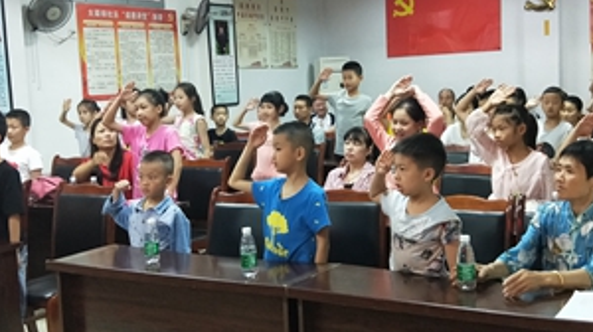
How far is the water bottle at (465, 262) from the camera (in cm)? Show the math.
Endpoints: (467, 234), (466, 290)
Actual size ≈ 18.8 cm
Size in pixels = √((467 − 466)² + (290 − 234)²) = 56 px
Focal length ≈ 710 px
Distance = focal length × actual size ÷ size in pixels = 710 × 18.8 ÷ 56 = 238.4 cm
